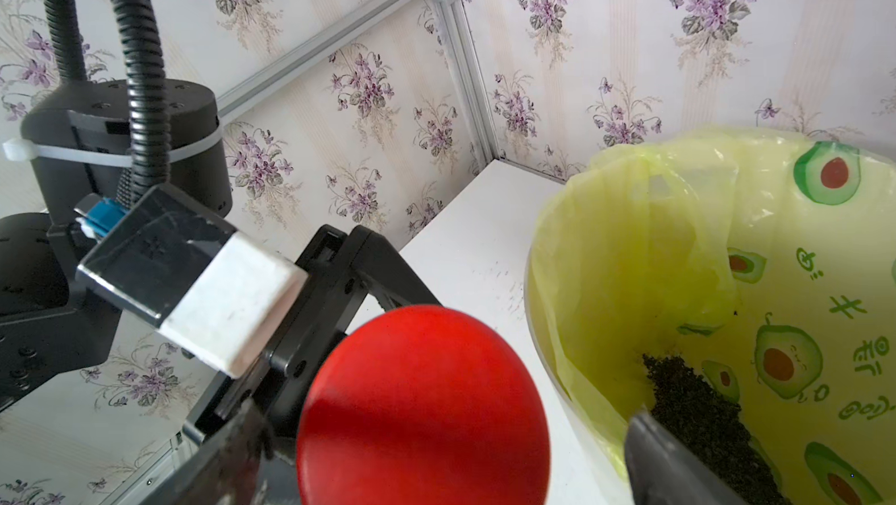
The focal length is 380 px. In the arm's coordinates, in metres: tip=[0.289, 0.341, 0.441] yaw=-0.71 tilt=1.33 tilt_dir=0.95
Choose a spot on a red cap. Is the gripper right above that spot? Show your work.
Red cap: at (422, 449)
Spot straight below the gripper: (449, 443)
Offset right in the picture ≈ -0.007 m
Offset up in the picture ≈ -0.001 m
Picture right, in the arm's axes = (cos(yaw), sin(yaw)) = (cos(-0.71), sin(-0.71)) = (0.758, -0.652)
Picture up, in the arm's axes = (-sin(yaw), cos(yaw)) = (0.652, 0.758)
Move = offset right · picture right + offset up · picture up = -0.007 · (0.758, -0.652) + (-0.001) · (0.652, 0.758) = (-0.006, 0.004) m
New position = tip + move = (0.289, 0.341) + (-0.006, 0.004) = (0.283, 0.345) m
Length of the move = √((-0.006)² + 0.004²) = 0.007 m
Lined up (within 0.02 m)? 0.007 < 0.02, so yes
